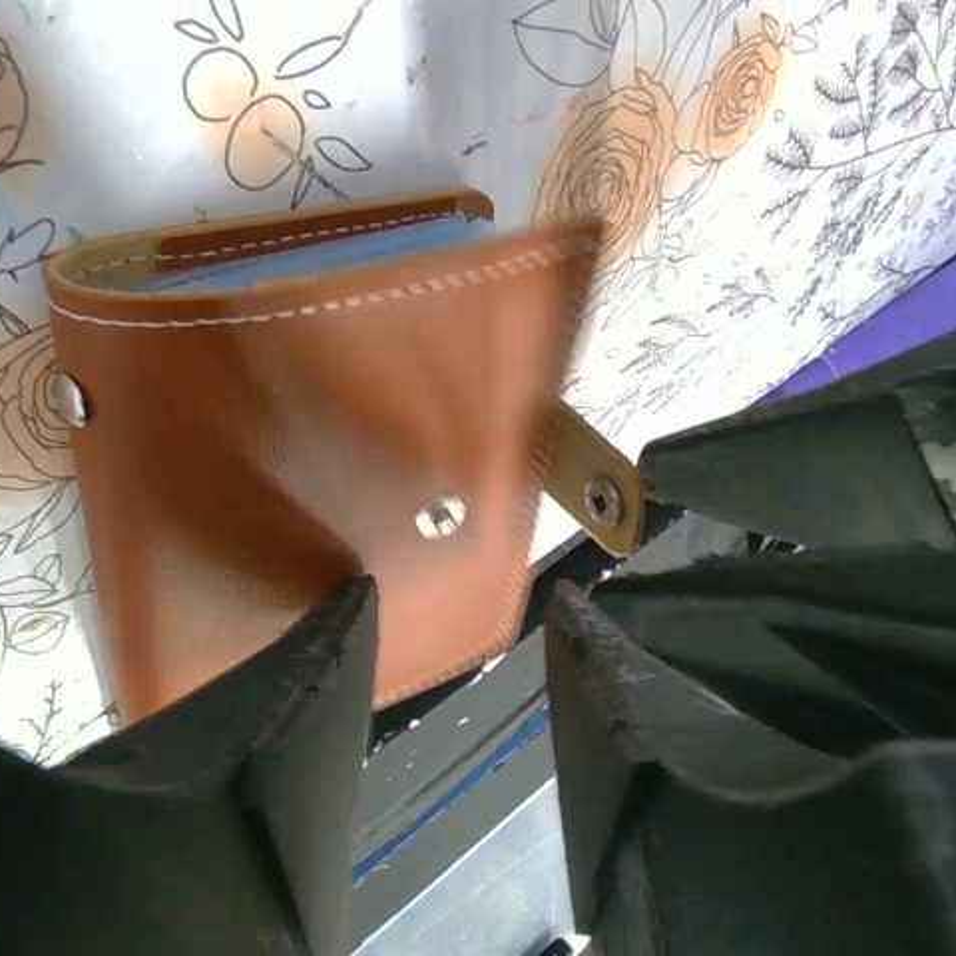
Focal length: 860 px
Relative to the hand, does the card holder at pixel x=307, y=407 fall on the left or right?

Left

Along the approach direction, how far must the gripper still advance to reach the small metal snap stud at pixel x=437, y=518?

0.4 in

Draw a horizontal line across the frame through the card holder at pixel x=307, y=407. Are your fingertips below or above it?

Below

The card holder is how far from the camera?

4.6 in

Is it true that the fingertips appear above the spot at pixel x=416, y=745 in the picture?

Yes

